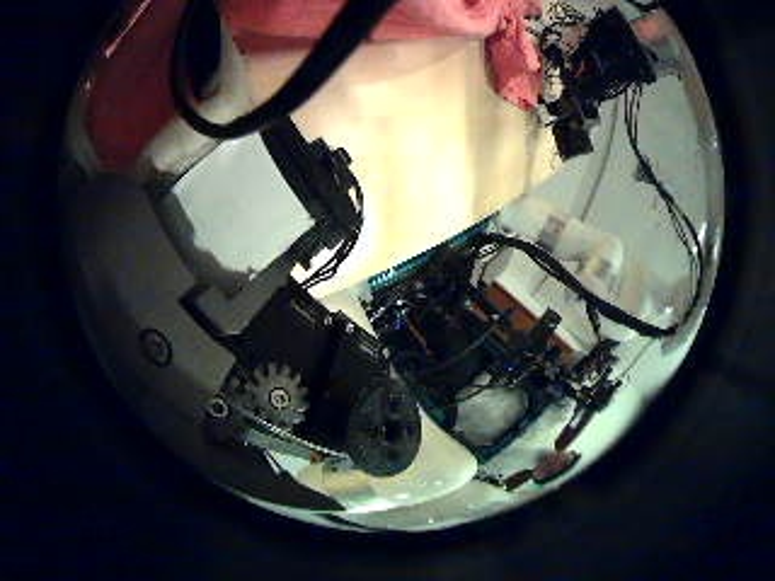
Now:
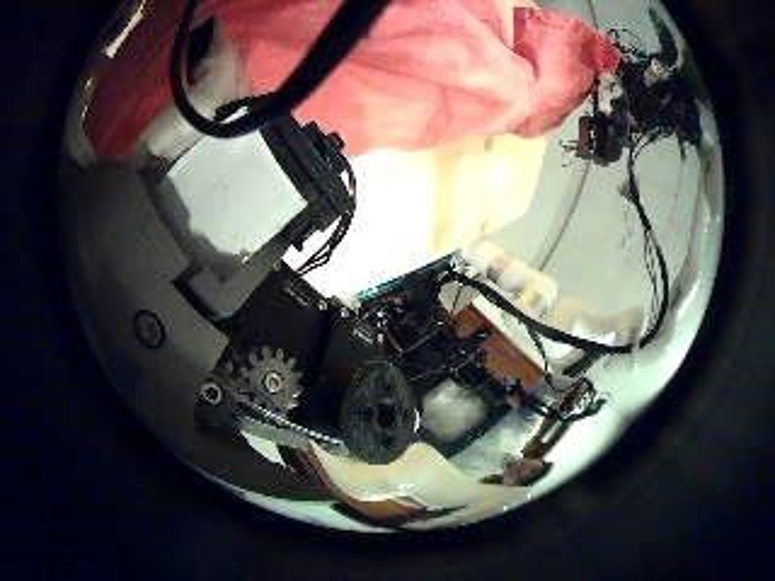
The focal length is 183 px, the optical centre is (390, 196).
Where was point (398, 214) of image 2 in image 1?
[423, 128]
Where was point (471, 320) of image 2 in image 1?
[495, 298]
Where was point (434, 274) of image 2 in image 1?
[467, 247]
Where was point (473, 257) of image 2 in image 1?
[517, 219]
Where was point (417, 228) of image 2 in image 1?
[455, 163]
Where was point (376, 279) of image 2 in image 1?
[394, 261]
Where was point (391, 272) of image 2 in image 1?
[415, 243]
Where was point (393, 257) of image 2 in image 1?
[418, 217]
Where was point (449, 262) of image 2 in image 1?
[484, 229]
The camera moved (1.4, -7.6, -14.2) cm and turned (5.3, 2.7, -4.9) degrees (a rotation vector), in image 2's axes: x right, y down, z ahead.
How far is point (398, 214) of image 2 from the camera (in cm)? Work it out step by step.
In image 1: (423, 128)
Lens distortion: small
Without the rotation = (423, 128) rotated by (-5.3, -2.7, 4.9) degrees = (418, 150)
Parallax in y = 150 - 214 = -64 px
Pixels from centre = 150 - 196 = -46 px
Depth = (focal length * move down - pixels from centre * move ahead) / parallax = (183 * (-7.6) - (-46) * (-14.2)) / (-64) = (-1390.8 - 653.2) / (-64) = -2044 / (-64) = 31.9 cm
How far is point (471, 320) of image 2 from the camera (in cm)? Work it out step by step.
In image 1: (495, 298)
Lens distortion: too large to triangulate
Estimated depth ~ 137.3 cm
